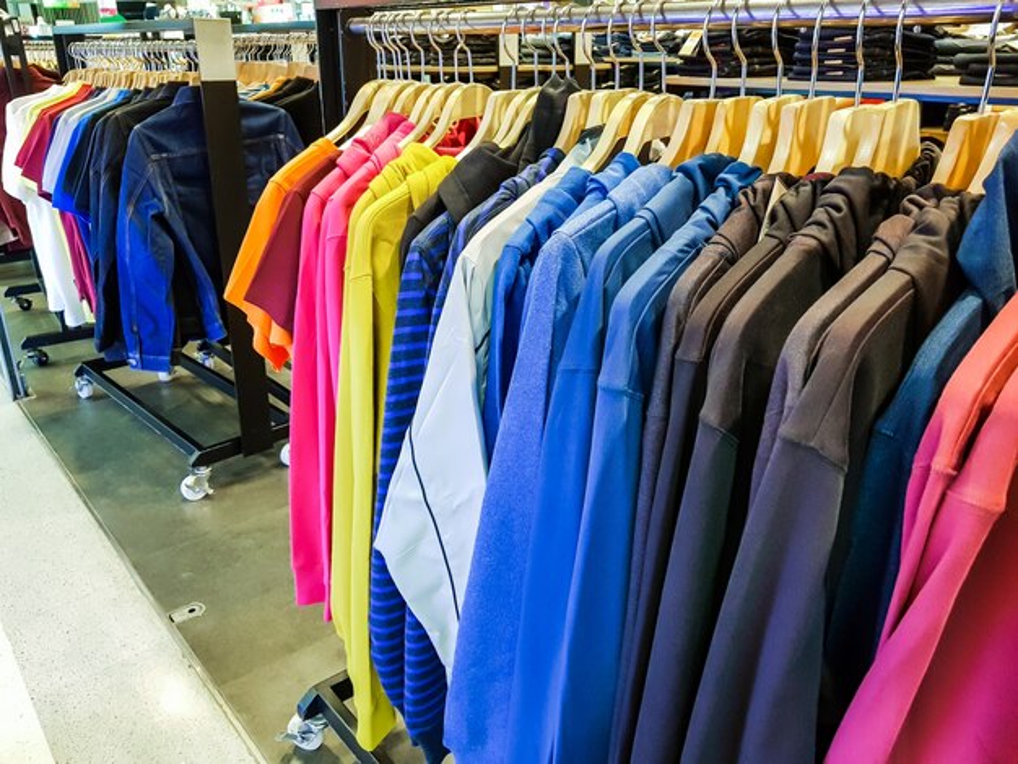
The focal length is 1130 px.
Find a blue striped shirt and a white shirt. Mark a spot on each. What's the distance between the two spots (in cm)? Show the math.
Blue striped shirt: pixel (404, 389), depth ~ 145.7 cm
White shirt: pixel (448, 442), depth ~ 137.5 cm
Gap across the image ~ 8.9 cm
Depth gap = 145.7 - 137.5 = 8.2 cm
Total distance = sqrt(gap across the image**2 + depth gap**2) = sqrt(8.9**2 + 8.2**2) = 12.1 cm
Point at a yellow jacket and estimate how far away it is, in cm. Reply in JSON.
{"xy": [366, 407], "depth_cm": 153.4}
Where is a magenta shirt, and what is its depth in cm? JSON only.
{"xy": [304, 382], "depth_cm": 167.1}
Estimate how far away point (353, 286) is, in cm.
148.9
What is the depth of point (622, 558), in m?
1.226
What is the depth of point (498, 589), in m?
1.330
